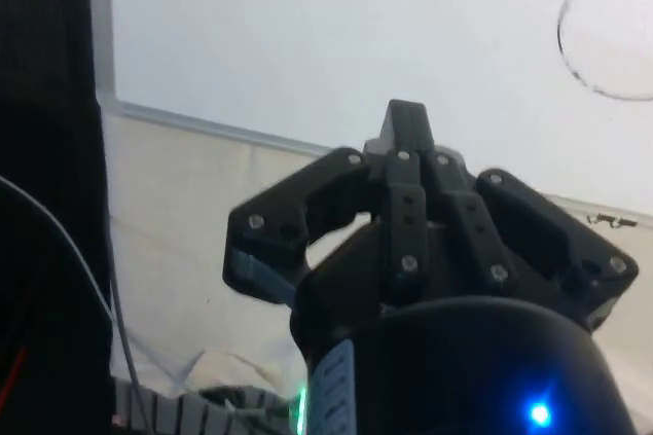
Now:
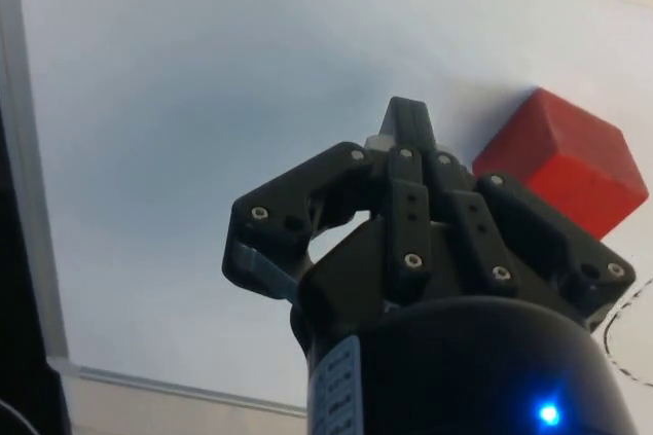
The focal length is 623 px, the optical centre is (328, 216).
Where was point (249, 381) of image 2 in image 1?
[268, 115]
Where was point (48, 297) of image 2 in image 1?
[103, 18]
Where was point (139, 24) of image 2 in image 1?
out of view
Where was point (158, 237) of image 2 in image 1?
out of view
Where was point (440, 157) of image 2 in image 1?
moved
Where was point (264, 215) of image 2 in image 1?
moved
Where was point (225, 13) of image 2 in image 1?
out of view
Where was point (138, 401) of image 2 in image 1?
[171, 150]
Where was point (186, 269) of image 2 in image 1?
out of view
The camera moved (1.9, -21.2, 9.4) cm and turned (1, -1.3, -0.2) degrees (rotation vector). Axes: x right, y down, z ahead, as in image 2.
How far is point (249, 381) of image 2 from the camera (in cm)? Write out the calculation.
Same point in image 1: (268, 115)
Lens distortion: small
With the camera's turn undone = (268, 115) rotated by (-1, 1.3, 0.2) degrees = (283, 126)
Disparity in y = 126 - 381 = -255 px
Pixels from centre = 126 - 216 = -90 px
Depth = (focal length × move down - pixels from centre × move ahead) / disparity = (623 × (-21.2) - (-90) × 9.4) / (-255) = (-13207.6 - (-846)) / (-255) = -12361.6 / (-255) = 48.5 cm
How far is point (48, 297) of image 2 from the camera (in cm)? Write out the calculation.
Same point in image 1: (103, 18)
Lens distortion: small
With the camera's turn undone = (103, 18) rotated by (-1, 1.3, 0.2) degrees = (121, 31)
Disparity in y = 31 - 297 = -266 px
Pixels from centre = 31 - 216 = -185 px
Depth = (focal length × move down - pixels from centre × move ahead) / disparity = (623 × (-21.2) - (-185) × 9.4) / (-266) = (-13207.6 - (-1739)) / (-266) = -11468.6 / (-266) = 43.1 cm
